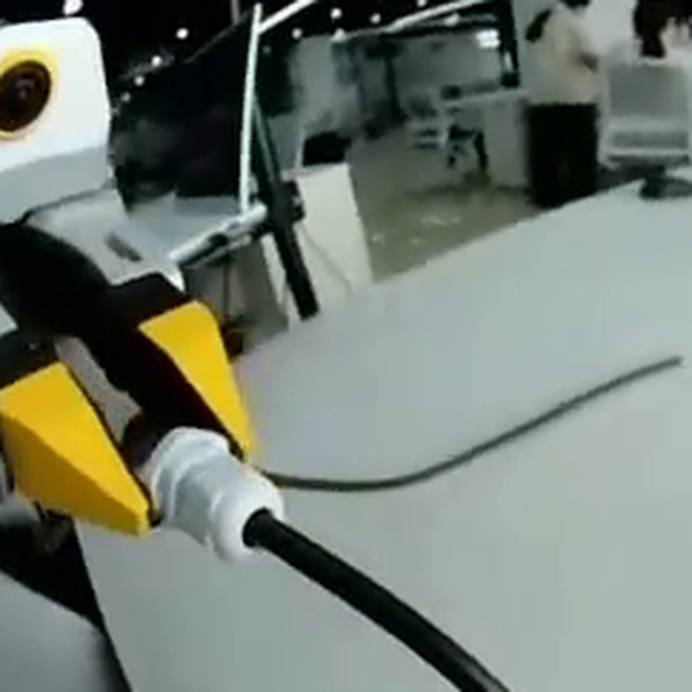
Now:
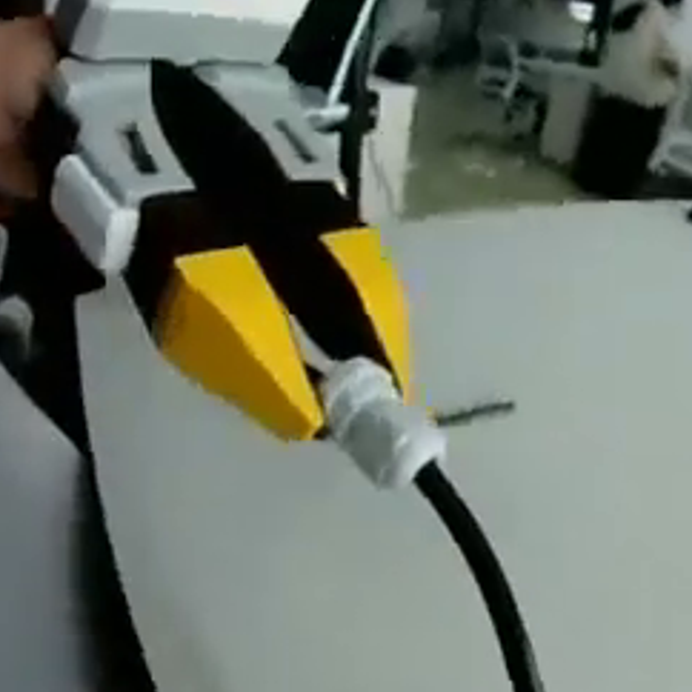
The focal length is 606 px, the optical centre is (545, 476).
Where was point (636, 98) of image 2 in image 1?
[565, 101]
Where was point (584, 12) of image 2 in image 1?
[491, 39]
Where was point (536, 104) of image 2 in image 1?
[473, 140]
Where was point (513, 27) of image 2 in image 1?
[431, 75]
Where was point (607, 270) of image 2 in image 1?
[568, 271]
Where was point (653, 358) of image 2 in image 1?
[633, 342]
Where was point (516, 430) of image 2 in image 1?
[504, 459]
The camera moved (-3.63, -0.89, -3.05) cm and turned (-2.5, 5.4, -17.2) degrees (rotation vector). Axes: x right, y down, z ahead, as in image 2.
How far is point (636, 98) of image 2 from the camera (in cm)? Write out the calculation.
Match in image 1: (565, 101)
Lens distortion: too large to triangulate
Estimated depth ≈ 311.0 cm
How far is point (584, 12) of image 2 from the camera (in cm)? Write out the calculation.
Match in image 1: (491, 39)
Lens distortion: too large to triangulate
Estimated depth ≈ 417.2 cm
